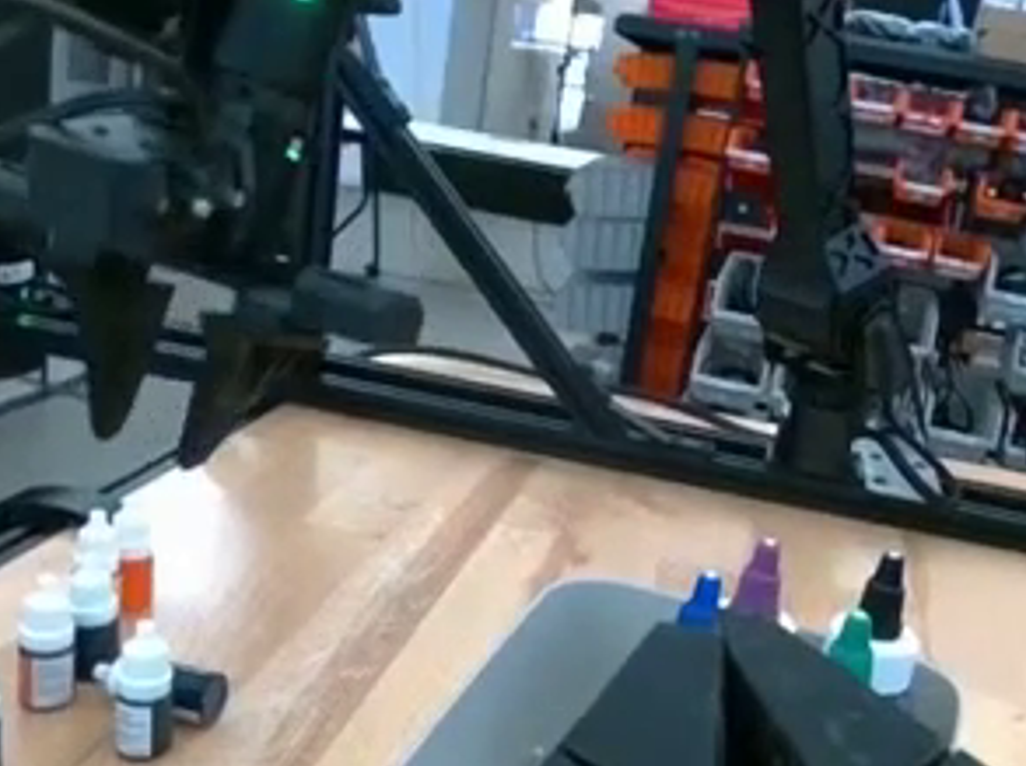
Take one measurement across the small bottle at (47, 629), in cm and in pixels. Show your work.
True size ≈ 4.8 cm
Opposite edges: (47, 575), (47, 711)
Apparent size = 711 − 575 = 136 px
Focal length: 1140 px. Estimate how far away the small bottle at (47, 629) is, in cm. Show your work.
Distance from the camera = focal length × true size / apparent size = 1140 × 4.8 / 136 = 40.2 cm
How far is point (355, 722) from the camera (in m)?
0.43
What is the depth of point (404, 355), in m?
0.87
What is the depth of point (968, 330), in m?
2.24
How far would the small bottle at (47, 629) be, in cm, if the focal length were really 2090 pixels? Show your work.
Distance from the camera = focal length × true size / apparent size = 2090 × 4.8 / 136 = 73.8 cm
